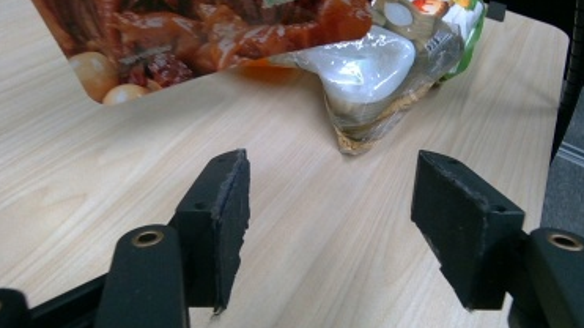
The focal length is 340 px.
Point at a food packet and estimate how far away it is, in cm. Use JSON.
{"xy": [153, 24], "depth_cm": 18.1}
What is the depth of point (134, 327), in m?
0.047
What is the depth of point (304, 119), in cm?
25.6
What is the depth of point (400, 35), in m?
0.261
